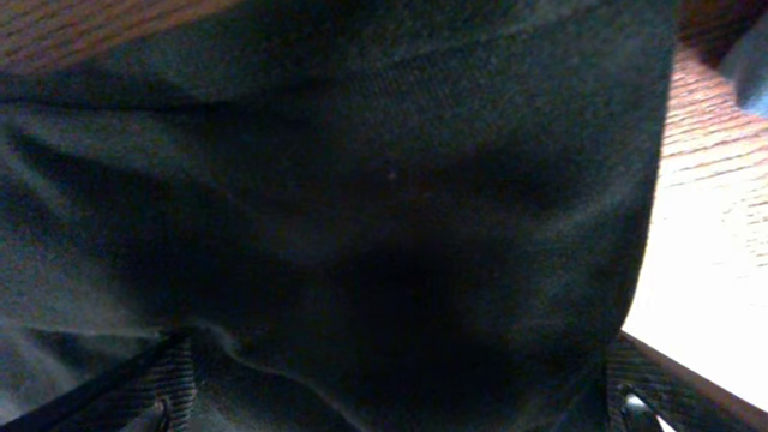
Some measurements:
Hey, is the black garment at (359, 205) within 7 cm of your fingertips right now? Yep.
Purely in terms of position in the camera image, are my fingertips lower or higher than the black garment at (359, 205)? Lower.
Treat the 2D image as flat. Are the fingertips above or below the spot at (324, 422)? Above.
